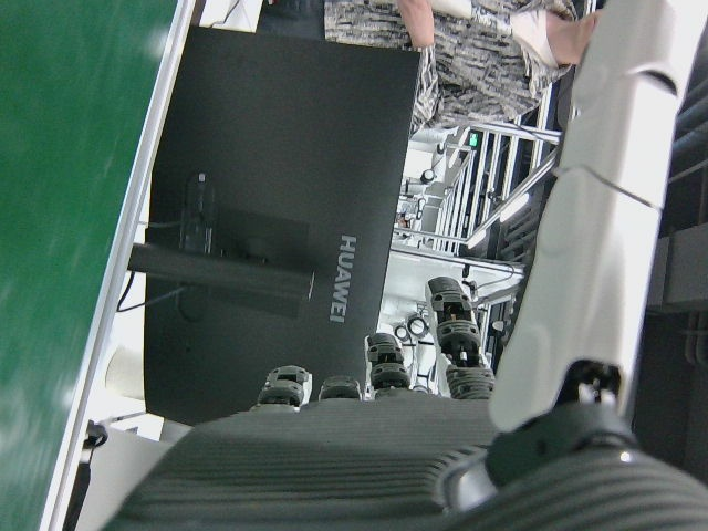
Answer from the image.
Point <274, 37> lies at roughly sixty centimetres from the camera.
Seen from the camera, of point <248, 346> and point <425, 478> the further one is point <248, 346>.
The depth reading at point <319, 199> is sixty-three centimetres.
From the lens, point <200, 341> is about sixty-nine centimetres away.
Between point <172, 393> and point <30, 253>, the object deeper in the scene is point <172, 393>.
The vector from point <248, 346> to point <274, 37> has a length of thirty-nine centimetres.
